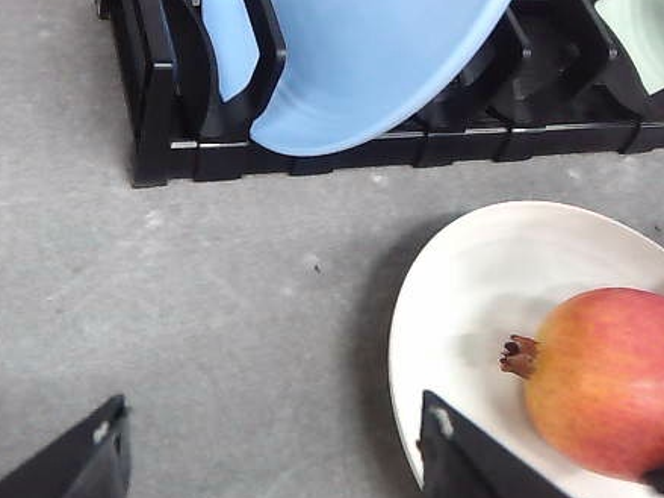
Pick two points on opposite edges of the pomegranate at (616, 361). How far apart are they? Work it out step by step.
Actual span ≈ 7.2 cm
Opposite edges: (596, 290), (648, 470)
Apparent span = sqrt((648 - 596)^2 + (470 - 290)^2) = 187 px
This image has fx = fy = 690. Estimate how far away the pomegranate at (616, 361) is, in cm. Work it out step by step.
Distance from the camera = focal length * actual span / apparent span = 690 * 7.2 / 187 = 26.6 cm
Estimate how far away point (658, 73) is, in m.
0.431
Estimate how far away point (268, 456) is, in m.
0.280
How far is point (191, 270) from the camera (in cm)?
31.1
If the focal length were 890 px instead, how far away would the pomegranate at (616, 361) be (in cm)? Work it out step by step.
Distance from the camera = focal length * actual span / apparent span = 890 * 7.2 / 187 = 34.3 cm
